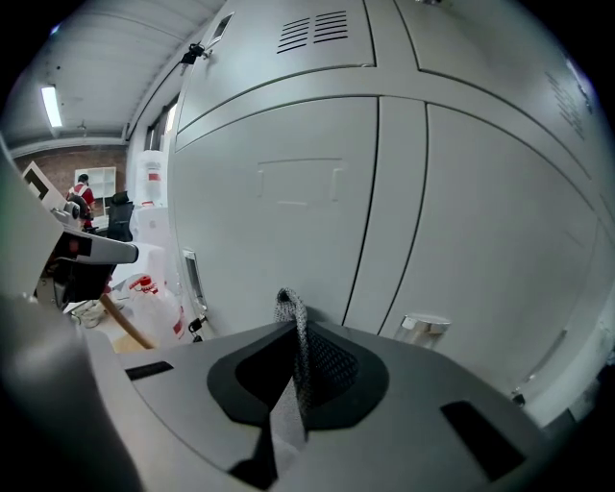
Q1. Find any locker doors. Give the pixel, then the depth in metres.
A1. (279, 192), 0.103 meters

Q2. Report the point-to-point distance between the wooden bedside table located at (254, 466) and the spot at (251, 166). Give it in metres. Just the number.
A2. Not visible

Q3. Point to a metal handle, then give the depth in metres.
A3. (424, 327), 0.085 meters

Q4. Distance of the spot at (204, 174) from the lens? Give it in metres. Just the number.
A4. 0.130

